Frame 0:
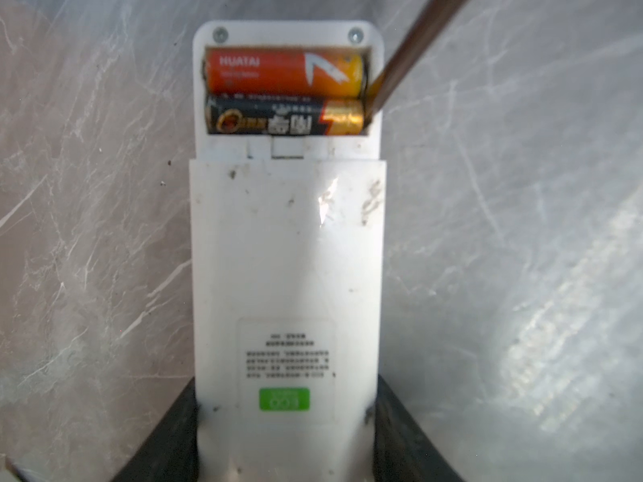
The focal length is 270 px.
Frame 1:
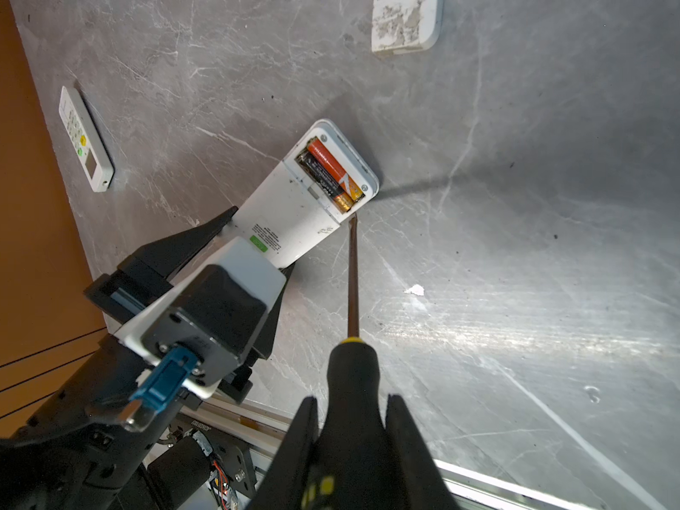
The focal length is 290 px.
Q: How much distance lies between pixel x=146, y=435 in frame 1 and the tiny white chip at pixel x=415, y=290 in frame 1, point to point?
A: 17.3 cm.
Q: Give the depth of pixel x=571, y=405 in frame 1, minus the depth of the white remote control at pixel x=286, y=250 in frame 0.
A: 7.8 cm.
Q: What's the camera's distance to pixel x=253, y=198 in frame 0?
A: 7.2 cm.
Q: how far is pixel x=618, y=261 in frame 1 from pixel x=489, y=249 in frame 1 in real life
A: 5.5 cm.
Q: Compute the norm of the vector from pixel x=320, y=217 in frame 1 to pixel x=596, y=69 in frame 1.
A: 15.5 cm.
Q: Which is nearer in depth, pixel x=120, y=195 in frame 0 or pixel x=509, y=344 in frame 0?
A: Pixel x=509, y=344 in frame 0.
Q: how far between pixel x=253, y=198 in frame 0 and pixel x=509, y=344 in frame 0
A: 8.3 cm.
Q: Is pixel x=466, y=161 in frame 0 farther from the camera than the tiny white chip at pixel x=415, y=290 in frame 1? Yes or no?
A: No.
